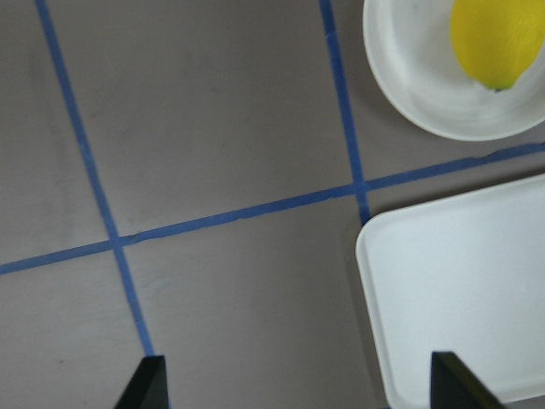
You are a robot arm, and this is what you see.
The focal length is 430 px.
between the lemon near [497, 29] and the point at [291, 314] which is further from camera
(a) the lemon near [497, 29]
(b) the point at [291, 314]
b
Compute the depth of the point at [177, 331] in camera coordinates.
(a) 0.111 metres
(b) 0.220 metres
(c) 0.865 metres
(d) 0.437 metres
d
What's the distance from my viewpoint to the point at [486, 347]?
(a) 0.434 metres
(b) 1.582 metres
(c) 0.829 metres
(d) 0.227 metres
a
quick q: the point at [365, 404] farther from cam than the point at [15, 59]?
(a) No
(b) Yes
b
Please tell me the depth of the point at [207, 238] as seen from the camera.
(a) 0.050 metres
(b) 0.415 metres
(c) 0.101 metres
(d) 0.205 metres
b
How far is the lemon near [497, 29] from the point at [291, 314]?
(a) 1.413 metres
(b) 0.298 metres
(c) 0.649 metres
b
